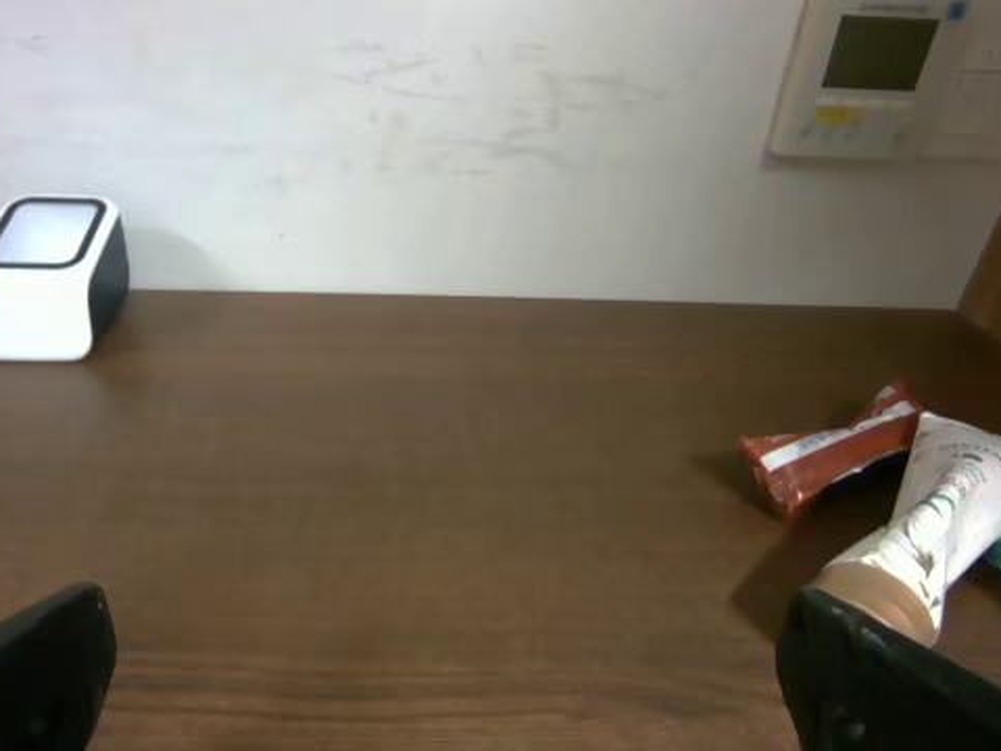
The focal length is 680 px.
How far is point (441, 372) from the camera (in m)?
0.505
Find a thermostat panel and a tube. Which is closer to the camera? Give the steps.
Thermostat panel: at (899, 76), depth ~ 53.8 cm
Tube: at (939, 520), depth ~ 30.6 cm
Depths: 30.6 < 53.8
Closer: tube
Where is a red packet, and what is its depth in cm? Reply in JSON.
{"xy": [833, 451], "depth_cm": 38.5}
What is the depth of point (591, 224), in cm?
60.4
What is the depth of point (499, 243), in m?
0.610
